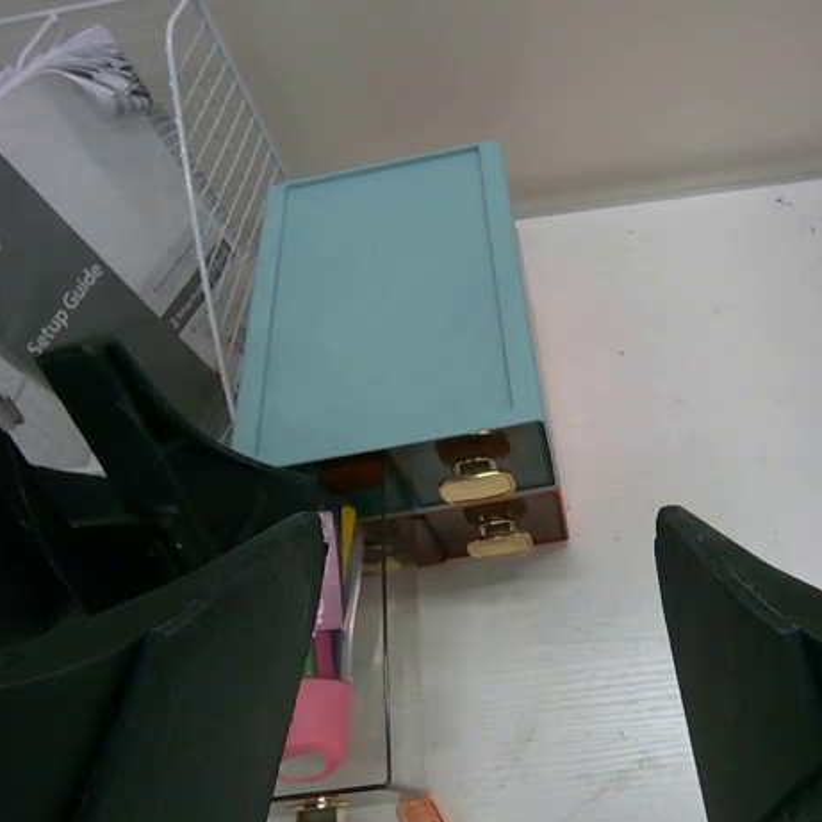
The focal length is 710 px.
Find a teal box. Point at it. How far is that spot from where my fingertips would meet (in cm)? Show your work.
Where the fingertips would meet: at (488, 524), depth ≈ 14.9 cm
Teal box: at (389, 346), depth ≈ 38.5 cm
Forward = object depth − fingertip depth = 38.5 − 14.9 = 23.6 cm
Right of the fingertips ≈ -6.2 cm
Down from the fingertips ≈ -6.6 cm
Distance = √(forward² + right² + down²) = √(23.6² + (-6.2)² + (-6.6)²) = 25.3 cm
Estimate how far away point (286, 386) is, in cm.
38.0
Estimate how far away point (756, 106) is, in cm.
59.1
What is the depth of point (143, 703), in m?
0.077
